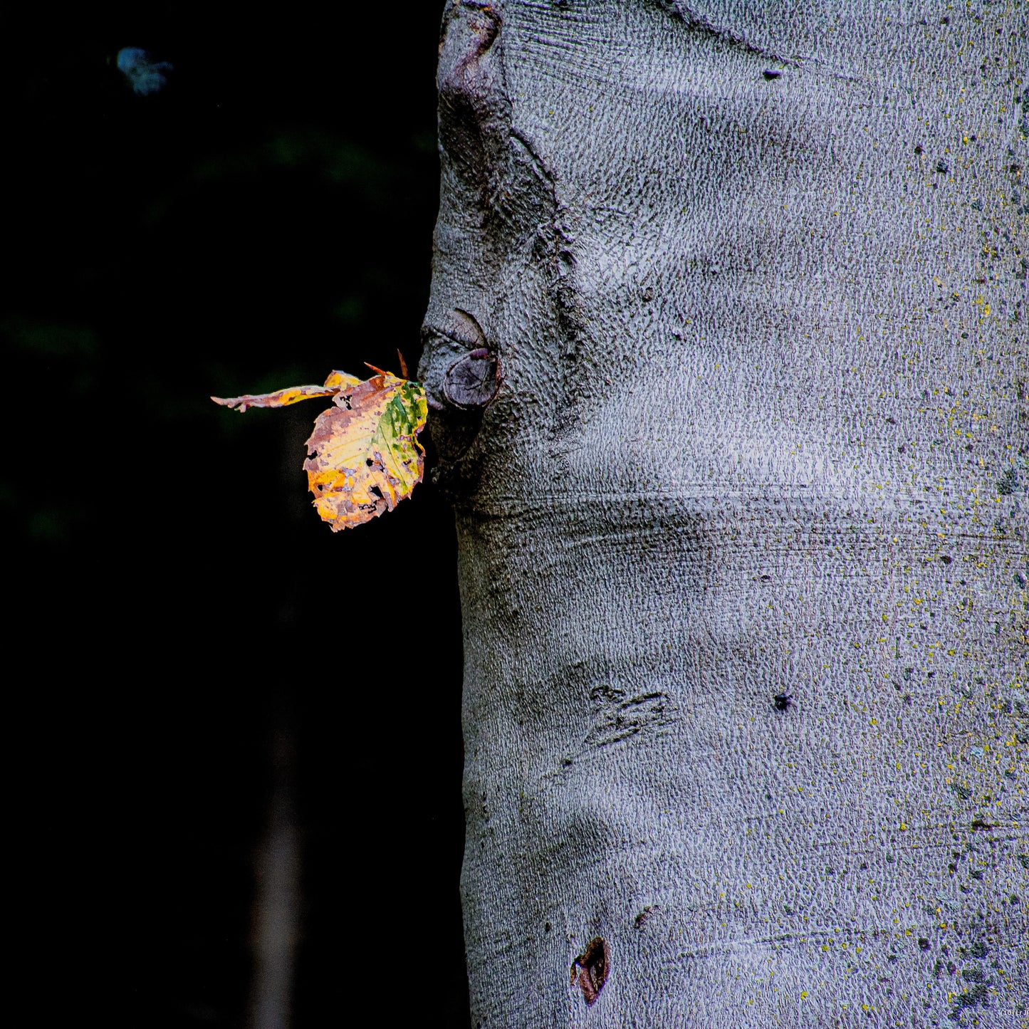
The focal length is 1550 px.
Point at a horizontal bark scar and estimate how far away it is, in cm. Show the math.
Position in the image: (626, 714)
Edge pixels: (593, 721), (674, 705)
Apparent size = sqrt((674 - 593)**2 + (721 - 705)**2) = 83 px
True size ~ 3.4 cm
Distance = focal length * true size / apparent size = 1550 * 3.4 / 83 = 63.5 cm
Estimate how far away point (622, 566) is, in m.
0.66
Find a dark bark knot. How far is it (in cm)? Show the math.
Position in the image: (592, 968)
Edge pixels: (587, 1005), (599, 936)
Apparent size = sqrt((599 - 587)**2 + (1005 - 936)**2) = 70 px
True size ~ 2.8 cm
Distance = focal length * true size / apparent size = 1550 * 2.8 / 70 = 62.0 cm
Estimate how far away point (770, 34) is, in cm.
71.0
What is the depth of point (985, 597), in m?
0.63
